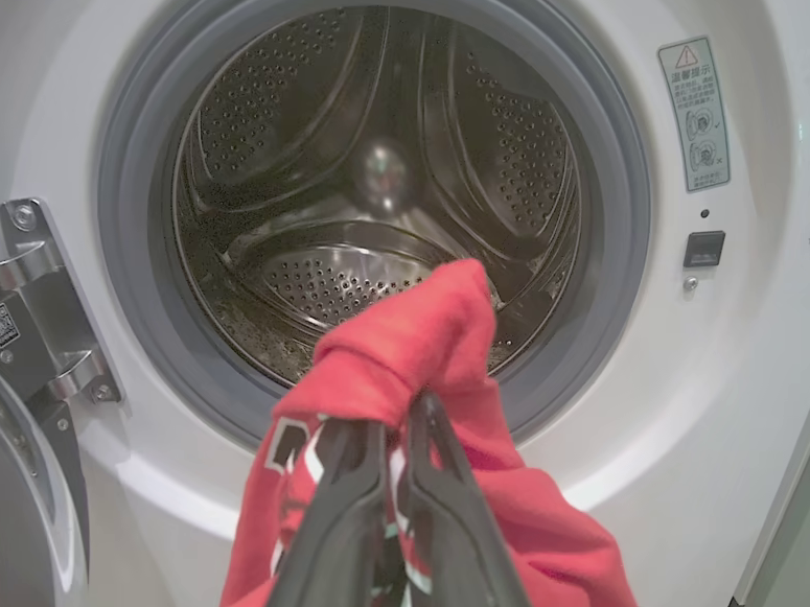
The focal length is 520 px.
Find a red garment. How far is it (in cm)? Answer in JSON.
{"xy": [412, 346], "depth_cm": 9.6}
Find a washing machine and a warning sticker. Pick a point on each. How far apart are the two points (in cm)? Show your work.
Washing machine: pixel (143, 168), depth ≈ 28.9 cm
Warning sticker: pixel (687, 56), depth ≈ 26.5 cm
Difference in the image plane ≈ 30.0 cm
Depth difference = 28.9 - 26.5 = 2.4 cm
Straight-line distance = sqrt(difference in the image plane^2 + depth difference^2) = sqrt(30.0^2 + 2.4^2) = 30.1 cm
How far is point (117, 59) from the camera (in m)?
0.26
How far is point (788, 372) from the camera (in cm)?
34.6
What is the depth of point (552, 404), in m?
0.38
